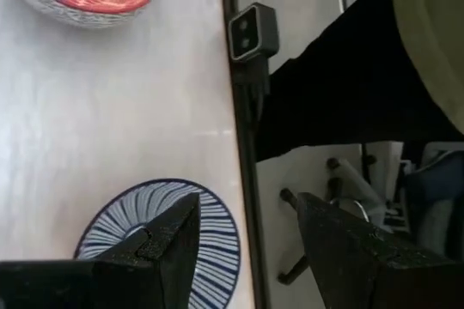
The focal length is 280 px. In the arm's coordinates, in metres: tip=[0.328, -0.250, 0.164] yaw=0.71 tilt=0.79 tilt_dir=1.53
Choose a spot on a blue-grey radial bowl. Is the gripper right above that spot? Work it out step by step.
Blue-grey radial bowl: pixel (216, 249)
Spot straight below the gripper: (132, 210)
Offset right in the image ≈ 0.058 m
Offset up in the image ≈ -0.031 m
Image right, in the arm's axes = (cos(yaw), sin(yaw)) = (cos(0.71), sin(0.71)) = (0.758, 0.652)
Image up, in the arm's axes = (-sin(yaw), cos(yaw)) = (-0.652, 0.758)
Move = offset right × image right + offset up × image up = 0.058 × (0.758, 0.652) + (-0.031) × (-0.652, 0.758) = (0.064, 0.014) m
Goal = tip + move = (0.328, -0.250) + (0.064, 0.014) = (0.392, -0.236) m
Distance to move = √(0.064² + 0.014²) = 0.066 m
Lined up (within 0.02 m)? 0.066 ≥ 0.02, so no
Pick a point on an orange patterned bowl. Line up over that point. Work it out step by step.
Orange patterned bowl: pixel (85, 13)
Spot straight below the gripper: (132, 210)
Offset right in the image ≈ -0.056 m
Offset up in the image ≈ 0.126 m
Image right, in the arm's axes = (cos(yaw), sin(yaw)) = (cos(0.71), sin(0.71)) = (0.758, 0.652)
Image up, in the arm's axes = (-sin(yaw), cos(yaw)) = (-0.652, 0.758)
Move = offset right × image right + offset up × image up = -0.056 × (0.758, 0.652) + 0.126 × (-0.652, 0.758) = (-0.125, 0.059) m
Goal = tip + move = (0.328, -0.250) + (-0.125, 0.059) = (0.203, -0.191) m
Distance to move = √((-0.125)² + 0.059²) = 0.138 m
Already lined up (within 0.02 m)? 0.138 ≥ 0.02, so no
